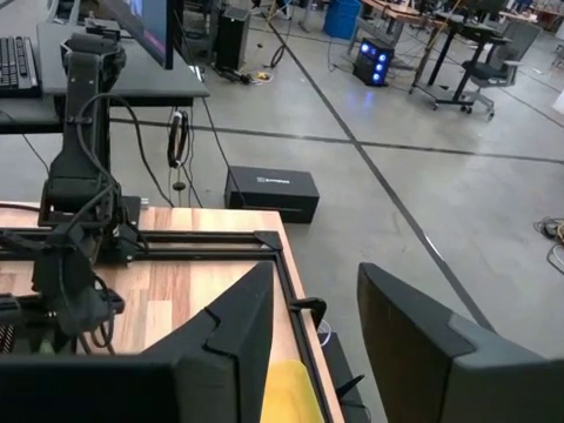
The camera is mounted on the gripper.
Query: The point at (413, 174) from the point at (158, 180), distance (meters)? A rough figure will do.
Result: 2.15
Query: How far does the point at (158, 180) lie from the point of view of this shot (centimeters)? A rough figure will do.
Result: 245
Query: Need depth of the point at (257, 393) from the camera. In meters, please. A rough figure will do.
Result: 0.08
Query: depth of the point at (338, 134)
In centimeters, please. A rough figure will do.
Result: 367
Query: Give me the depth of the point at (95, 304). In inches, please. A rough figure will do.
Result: 19
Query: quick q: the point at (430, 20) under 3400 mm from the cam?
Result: no
